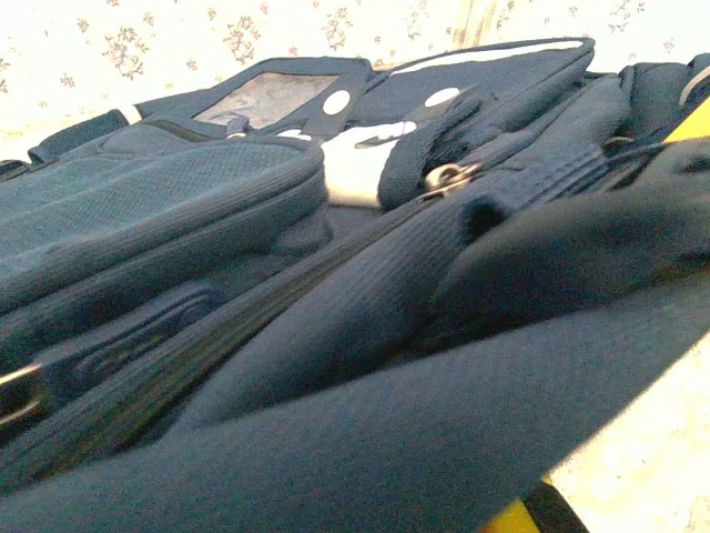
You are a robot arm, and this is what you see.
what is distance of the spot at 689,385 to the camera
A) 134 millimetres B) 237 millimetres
B
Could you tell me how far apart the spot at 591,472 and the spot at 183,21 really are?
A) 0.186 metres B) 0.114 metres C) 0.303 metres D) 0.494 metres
D
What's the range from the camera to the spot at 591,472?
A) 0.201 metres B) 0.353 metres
A
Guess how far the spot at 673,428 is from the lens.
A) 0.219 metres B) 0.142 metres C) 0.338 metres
A
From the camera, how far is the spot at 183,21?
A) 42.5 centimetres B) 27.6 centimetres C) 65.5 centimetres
A
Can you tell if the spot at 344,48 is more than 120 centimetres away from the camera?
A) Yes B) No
B
